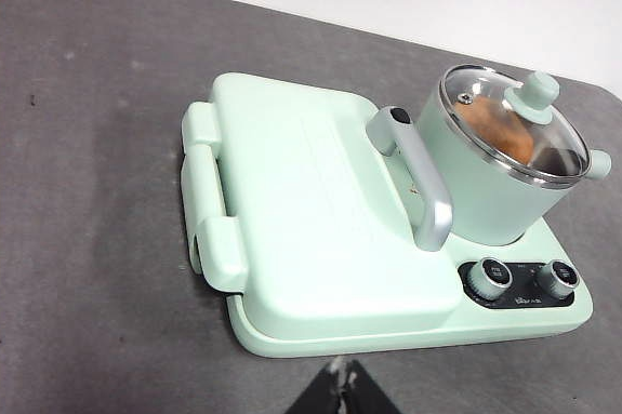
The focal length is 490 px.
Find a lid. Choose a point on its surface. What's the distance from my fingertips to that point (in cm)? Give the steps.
Where the fingertips would meet: at (346, 377), depth ≈ 12.3 cm
Lid: at (505, 116), depth ≈ 44.0 cm
Forward = object depth − fingertip depth = 44.0 − 12.3 = 31.7 cm
Right of the fingertips ≈ 14.5 cm
Down from the fingertips ≈ -15.8 cm
Total distance = √(forward² + right² + down²) = √(31.7² + 14.5² + (-15.8)²) = 38.3 cm
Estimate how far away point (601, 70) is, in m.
1.016
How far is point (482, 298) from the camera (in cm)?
41.4
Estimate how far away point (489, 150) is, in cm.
40.2
